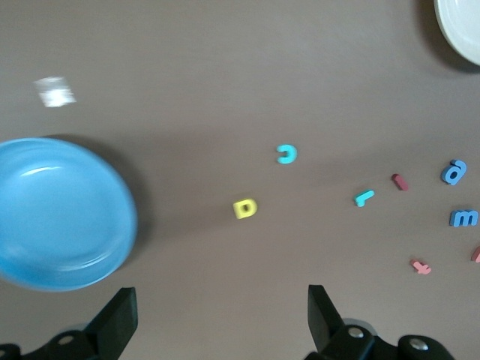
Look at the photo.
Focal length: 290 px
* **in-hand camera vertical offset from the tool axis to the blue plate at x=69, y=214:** up: 0.4 centimeters
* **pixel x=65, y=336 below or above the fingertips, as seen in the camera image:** below
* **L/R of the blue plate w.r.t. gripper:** left
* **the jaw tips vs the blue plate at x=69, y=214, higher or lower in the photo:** lower
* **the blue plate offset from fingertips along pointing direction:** 20.7 centimeters
